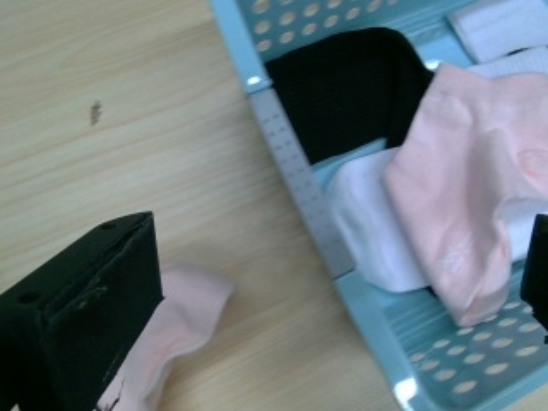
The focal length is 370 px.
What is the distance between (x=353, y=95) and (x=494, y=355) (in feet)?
0.53

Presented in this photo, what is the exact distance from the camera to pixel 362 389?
20.3 centimetres

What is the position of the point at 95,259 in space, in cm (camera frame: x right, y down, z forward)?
(-3.3, 1.0, 7.3)

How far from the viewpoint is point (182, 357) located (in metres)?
0.21

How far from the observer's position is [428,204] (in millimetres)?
198

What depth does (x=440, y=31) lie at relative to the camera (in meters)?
0.24

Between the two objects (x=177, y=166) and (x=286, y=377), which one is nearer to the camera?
(x=286, y=377)

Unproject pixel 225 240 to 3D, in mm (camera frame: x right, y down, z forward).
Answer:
(-28, 21, 221)

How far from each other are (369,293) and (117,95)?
0.651ft

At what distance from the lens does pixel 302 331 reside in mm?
210

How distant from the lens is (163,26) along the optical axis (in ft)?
0.82

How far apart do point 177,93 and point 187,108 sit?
0.041 feet

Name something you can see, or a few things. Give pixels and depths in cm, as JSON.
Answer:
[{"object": "pink sock", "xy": [177, 319], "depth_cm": 18.7}]

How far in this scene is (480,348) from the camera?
0.524ft

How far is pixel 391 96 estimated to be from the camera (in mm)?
226

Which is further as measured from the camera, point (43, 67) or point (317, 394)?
point (43, 67)

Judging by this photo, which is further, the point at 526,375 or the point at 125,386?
the point at 125,386
